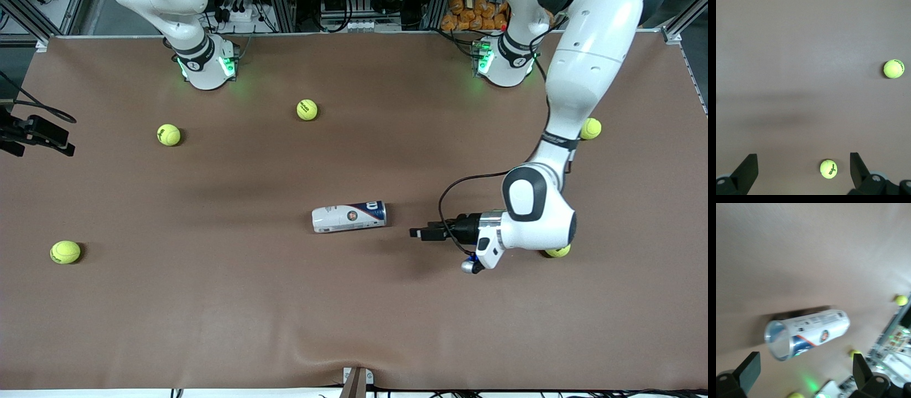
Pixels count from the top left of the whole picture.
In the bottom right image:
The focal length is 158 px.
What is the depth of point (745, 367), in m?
0.120
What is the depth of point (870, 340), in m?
1.223
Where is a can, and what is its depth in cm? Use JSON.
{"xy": [807, 333], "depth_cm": 29.0}
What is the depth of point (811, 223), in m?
0.252
